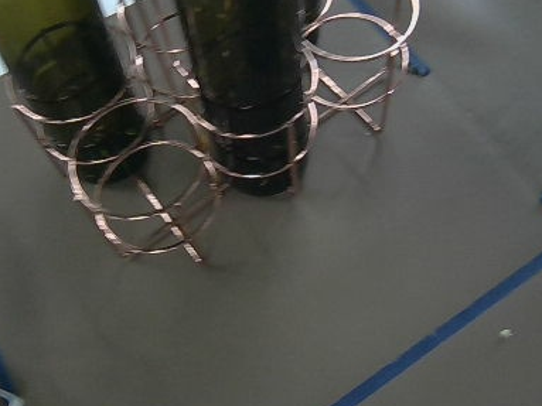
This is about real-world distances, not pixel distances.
**For the log: distance between point column 190, row 245 and point column 297, row 245?**
8.1 cm

**Which one's nearer, point column 275, row 122 or point column 190, row 245?**
Point column 275, row 122 is closer.

**What is the depth value of point column 524, row 258?**
The depth is 48.8 cm.

**Let me know the depth of point column 334, row 323.**
The depth is 47.2 cm.

**What depth would a depth sensor at the camera report for point column 300, row 188?**
It's roughly 51.5 cm from the lens.

**What's the z-distance of point column 297, row 245 from the camera?**
I'd estimate 49.6 cm.

